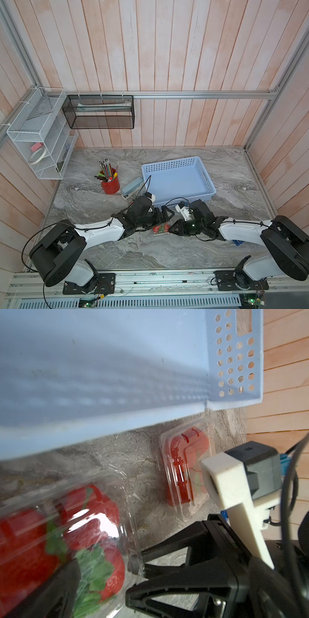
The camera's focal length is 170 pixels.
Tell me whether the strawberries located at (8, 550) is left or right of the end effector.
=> My answer: left.
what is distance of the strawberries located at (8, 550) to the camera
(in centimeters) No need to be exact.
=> It's about 8 centimetres away.
